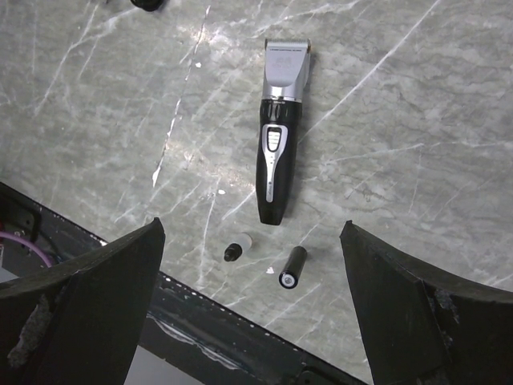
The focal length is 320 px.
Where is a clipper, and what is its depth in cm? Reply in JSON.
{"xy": [287, 56], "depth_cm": 29.1}
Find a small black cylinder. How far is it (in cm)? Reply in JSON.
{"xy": [291, 273], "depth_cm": 29.0}
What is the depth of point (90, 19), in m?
0.371
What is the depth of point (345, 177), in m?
0.325
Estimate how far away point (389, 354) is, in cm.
9.4
